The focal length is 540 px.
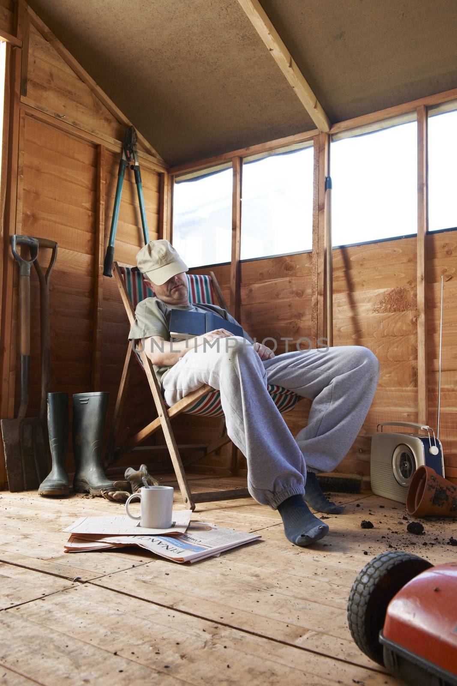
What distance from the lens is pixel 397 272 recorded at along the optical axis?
2.53 meters

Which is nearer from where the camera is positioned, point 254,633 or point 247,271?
point 254,633

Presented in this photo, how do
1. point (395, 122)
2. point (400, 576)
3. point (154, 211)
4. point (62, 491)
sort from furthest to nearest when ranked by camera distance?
point (154, 211) → point (395, 122) → point (62, 491) → point (400, 576)

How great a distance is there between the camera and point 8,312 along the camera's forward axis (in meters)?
2.45

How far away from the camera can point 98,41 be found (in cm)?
266

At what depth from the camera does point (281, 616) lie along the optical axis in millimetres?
934

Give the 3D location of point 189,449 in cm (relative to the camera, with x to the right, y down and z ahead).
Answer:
(-20, 55, 282)

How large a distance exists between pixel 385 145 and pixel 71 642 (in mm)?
2545

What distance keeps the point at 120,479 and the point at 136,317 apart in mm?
805

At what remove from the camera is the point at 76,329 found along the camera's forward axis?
9.22 feet

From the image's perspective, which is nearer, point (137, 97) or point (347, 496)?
point (347, 496)

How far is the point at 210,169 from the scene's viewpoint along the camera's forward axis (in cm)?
324

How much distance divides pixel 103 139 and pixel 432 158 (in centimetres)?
171

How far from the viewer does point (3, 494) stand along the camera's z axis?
7.38 ft

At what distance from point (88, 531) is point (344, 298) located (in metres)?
1.71

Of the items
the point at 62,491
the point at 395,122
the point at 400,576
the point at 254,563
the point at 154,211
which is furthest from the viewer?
the point at 154,211

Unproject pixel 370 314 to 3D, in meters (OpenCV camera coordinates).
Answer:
(0.67, -0.13, 2.58)

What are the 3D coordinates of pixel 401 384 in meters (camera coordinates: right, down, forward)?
(0.79, 0.19, 2.47)

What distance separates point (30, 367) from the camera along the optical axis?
2568 millimetres

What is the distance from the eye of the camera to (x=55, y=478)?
7.32 feet

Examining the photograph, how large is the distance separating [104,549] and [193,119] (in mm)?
2409

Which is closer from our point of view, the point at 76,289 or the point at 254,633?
the point at 254,633

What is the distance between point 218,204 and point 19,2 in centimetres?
135
